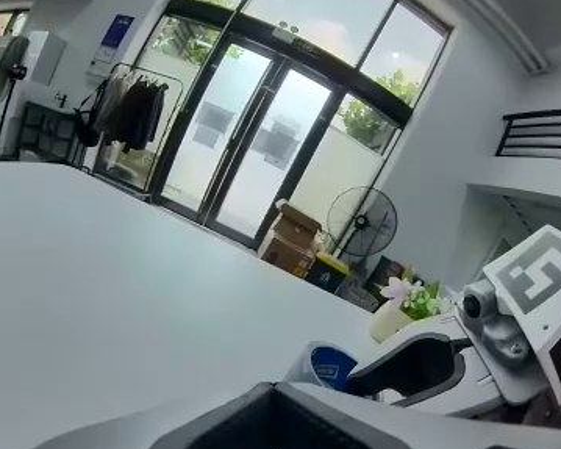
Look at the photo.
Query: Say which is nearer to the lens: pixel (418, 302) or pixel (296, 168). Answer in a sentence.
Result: It's pixel (418, 302).
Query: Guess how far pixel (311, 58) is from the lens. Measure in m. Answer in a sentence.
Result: It's roughly 2.75 m from the lens.
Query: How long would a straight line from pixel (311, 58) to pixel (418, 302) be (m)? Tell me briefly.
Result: Best guess: 3.25 m.
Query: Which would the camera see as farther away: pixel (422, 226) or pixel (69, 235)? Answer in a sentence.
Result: Pixel (422, 226) is further away.
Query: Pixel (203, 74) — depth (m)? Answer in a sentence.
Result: Pixel (203, 74) sits about 2.71 m away.
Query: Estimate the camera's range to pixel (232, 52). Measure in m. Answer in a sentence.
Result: It's roughly 2.73 m from the lens.
